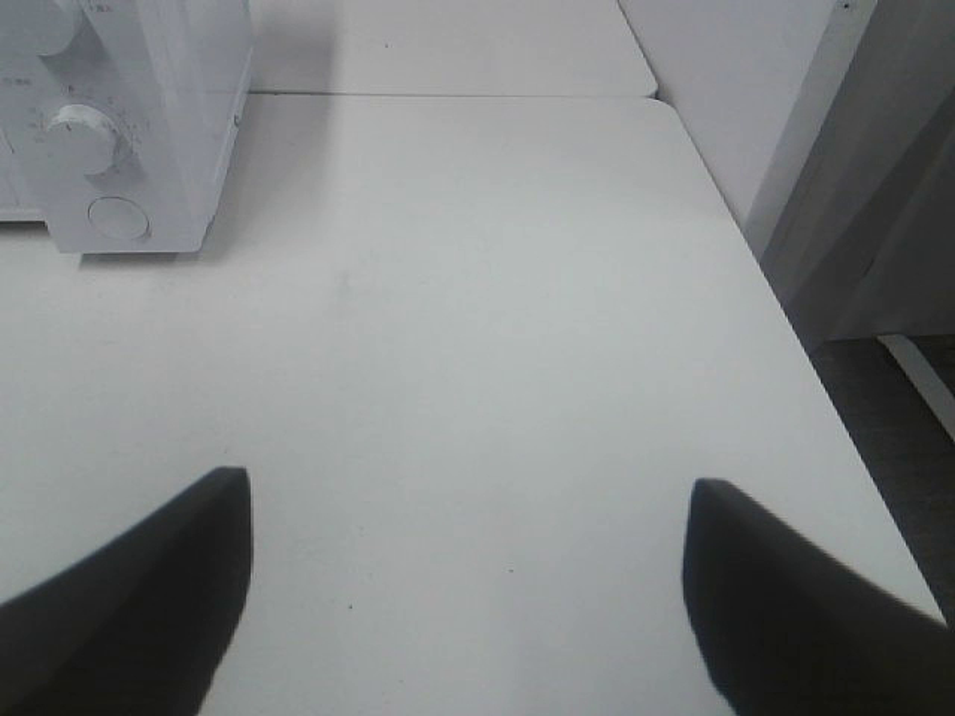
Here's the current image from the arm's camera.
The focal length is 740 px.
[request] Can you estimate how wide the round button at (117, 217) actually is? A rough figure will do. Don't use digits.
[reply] four centimetres
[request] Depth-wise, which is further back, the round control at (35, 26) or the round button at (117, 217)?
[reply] the round button
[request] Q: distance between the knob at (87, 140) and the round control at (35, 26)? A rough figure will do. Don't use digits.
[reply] seven centimetres
